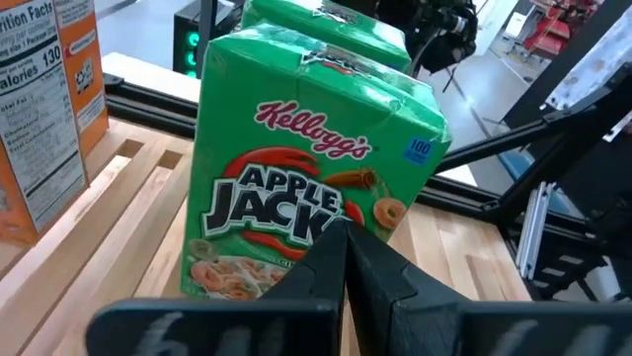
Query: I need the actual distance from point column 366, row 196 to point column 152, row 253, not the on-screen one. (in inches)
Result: 5 in
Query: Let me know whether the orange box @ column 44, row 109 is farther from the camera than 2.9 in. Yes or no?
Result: yes
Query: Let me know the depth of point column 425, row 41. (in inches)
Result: 58 in
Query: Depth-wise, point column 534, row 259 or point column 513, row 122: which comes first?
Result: point column 534, row 259
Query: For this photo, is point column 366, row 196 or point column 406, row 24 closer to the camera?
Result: point column 366, row 196
